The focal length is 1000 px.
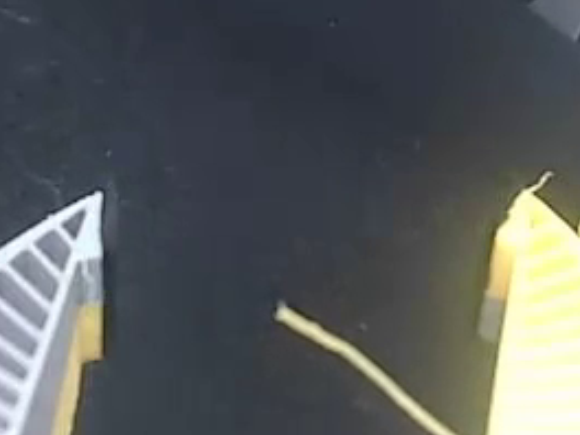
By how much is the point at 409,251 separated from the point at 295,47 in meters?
0.076

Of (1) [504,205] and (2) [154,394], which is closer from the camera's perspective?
(2) [154,394]

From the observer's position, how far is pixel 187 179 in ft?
0.870

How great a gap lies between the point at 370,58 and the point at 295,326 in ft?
0.383

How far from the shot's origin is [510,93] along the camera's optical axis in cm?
37.2

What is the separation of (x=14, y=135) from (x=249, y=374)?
8.1cm

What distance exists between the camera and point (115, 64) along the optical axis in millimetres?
272

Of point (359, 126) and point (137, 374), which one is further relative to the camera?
point (359, 126)

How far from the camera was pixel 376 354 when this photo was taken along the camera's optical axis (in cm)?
26.8

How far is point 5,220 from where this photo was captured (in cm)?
22.8

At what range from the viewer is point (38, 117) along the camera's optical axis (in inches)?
9.77

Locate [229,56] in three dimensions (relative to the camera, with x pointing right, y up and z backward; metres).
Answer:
(-0.018, 0.049, -0.299)

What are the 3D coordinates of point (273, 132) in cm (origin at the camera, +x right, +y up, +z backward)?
(-0.5, 2.5, -29.2)

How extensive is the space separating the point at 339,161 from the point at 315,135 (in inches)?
0.42

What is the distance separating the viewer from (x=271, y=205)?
0.907ft

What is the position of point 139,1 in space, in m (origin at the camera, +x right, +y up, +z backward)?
(-0.045, 0.064, -0.291)

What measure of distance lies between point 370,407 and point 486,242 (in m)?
0.082

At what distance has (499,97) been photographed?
36.6 centimetres

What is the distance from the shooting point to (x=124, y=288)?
0.776 feet

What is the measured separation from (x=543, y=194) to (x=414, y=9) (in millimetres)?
82
